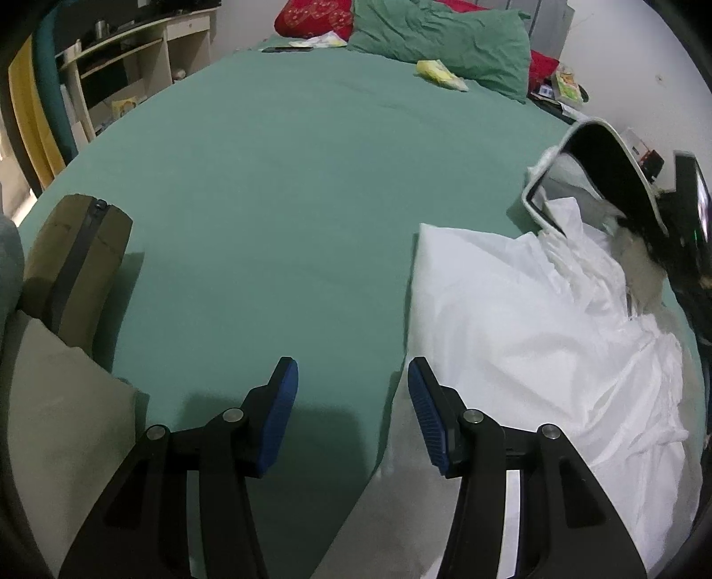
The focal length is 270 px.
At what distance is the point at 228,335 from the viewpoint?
129mm

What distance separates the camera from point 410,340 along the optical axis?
0.140 meters

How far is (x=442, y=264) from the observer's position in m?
0.164

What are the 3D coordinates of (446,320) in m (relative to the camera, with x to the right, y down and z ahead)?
(0.050, 0.015, 0.144)

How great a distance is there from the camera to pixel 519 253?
177 millimetres

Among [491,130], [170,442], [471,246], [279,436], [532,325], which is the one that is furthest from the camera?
[491,130]

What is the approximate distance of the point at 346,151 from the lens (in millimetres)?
234

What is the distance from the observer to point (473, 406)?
121 mm

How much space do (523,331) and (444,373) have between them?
0.059m

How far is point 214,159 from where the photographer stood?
21.0cm

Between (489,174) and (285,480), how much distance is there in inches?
12.34

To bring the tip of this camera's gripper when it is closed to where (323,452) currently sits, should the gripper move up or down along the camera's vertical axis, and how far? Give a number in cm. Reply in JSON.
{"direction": "down", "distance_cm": 3.5}

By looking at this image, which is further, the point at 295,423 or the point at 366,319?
the point at 366,319

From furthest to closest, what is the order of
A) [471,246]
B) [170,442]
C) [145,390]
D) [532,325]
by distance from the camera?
[471,246] > [532,325] > [145,390] > [170,442]

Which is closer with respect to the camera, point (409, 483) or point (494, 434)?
point (494, 434)

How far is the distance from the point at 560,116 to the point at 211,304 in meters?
1.208

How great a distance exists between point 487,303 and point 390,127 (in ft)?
0.791

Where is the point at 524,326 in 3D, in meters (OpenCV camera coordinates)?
(0.102, 0.020, 0.143)

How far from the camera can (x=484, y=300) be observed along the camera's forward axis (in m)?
0.150

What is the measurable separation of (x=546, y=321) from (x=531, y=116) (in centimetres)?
71.3

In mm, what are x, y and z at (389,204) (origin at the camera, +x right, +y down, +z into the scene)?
(26, -66, 198)

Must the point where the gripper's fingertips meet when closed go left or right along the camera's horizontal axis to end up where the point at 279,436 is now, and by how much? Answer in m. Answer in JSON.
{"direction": "left", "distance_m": 0.025}

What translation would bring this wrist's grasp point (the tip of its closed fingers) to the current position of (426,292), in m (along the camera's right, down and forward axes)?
(0.041, -0.035, 0.022)

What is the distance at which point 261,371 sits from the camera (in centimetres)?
12.3

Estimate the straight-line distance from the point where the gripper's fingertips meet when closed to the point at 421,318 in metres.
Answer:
0.044

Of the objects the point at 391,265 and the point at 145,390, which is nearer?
the point at 145,390
